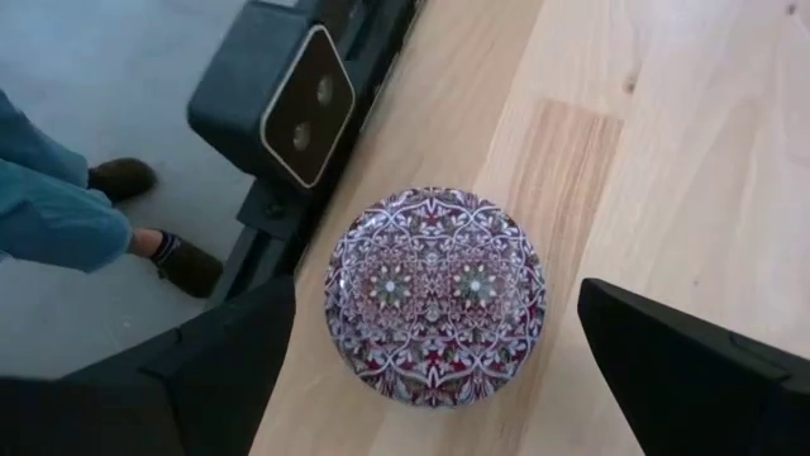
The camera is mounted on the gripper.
How far is the fingertip position from the red-and-white patterned round tin at (434, 294)?
=> 2 millimeters
